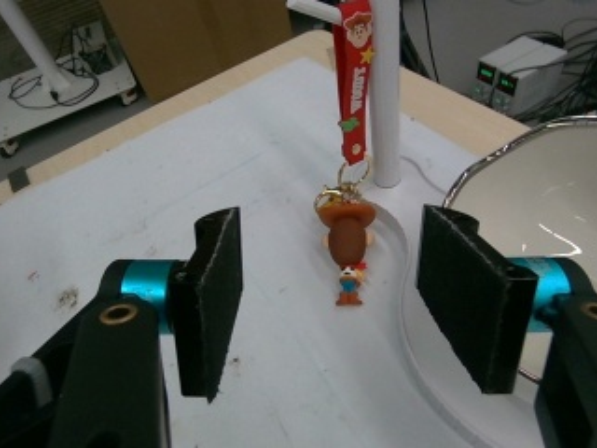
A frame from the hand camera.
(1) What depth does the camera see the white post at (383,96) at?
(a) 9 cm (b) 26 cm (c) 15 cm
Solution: (b) 26 cm
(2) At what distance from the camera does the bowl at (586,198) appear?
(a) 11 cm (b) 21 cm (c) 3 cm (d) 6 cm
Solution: (b) 21 cm
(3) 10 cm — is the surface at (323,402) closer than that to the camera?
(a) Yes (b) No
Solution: (b) No
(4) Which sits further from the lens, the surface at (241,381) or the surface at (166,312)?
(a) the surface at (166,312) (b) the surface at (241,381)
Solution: (b) the surface at (241,381)
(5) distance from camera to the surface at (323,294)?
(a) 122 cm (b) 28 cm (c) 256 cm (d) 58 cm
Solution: (b) 28 cm
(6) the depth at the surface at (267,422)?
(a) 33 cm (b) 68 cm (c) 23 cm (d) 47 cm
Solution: (c) 23 cm
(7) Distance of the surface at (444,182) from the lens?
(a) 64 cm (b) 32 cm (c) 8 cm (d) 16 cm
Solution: (b) 32 cm
